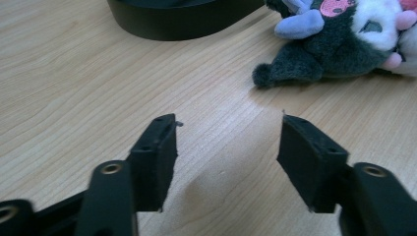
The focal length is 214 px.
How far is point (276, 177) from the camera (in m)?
0.12
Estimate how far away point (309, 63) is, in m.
0.14
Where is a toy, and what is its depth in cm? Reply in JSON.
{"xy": [339, 48], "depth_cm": 12.9}
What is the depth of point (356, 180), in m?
0.06
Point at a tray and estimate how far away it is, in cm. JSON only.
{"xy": [187, 23], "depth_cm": 18.3}
